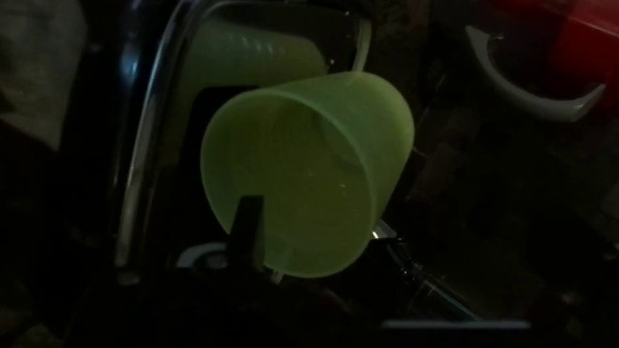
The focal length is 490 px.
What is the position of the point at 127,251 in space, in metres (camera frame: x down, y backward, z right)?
(0.033, -0.213, -0.079)

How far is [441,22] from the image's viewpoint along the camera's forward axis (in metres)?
0.656

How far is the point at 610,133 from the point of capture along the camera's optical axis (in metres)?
0.665

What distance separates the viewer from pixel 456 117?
0.785m

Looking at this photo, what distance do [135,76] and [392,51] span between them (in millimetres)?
519

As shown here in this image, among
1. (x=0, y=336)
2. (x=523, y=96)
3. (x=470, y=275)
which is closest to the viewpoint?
(x=0, y=336)

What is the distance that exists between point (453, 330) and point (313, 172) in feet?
0.482

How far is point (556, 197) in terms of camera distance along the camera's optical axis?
27.79 inches

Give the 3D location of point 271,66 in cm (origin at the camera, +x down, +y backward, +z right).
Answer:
(-4.7, -21.3, -1.7)

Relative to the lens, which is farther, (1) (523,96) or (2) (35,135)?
(1) (523,96)

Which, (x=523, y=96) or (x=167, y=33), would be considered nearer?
(x=167, y=33)

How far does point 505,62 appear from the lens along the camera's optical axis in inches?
22.45

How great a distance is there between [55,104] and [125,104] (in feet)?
0.186

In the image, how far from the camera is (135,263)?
220 millimetres

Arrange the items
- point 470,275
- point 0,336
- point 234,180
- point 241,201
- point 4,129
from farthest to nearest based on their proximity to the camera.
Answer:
point 470,275 → point 0,336 → point 4,129 → point 234,180 → point 241,201

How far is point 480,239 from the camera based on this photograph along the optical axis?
2.525ft

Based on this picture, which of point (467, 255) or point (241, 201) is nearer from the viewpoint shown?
point (241, 201)

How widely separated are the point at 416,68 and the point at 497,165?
0.636 ft

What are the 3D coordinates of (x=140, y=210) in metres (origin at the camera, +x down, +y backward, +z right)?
(0.015, -0.203, -0.070)

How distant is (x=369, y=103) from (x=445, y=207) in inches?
25.12

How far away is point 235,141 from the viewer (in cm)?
20.7

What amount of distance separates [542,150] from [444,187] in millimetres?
154

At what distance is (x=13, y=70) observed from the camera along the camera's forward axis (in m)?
0.234
